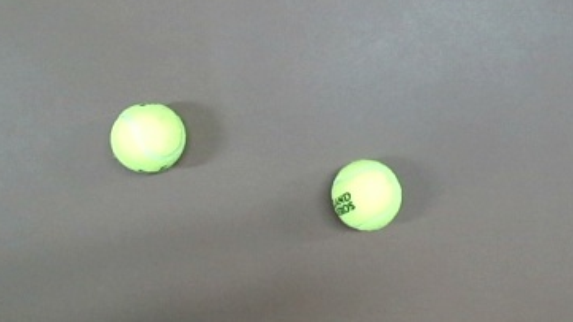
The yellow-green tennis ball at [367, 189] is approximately 6 cm in width.
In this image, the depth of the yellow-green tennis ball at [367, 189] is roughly 57 cm.
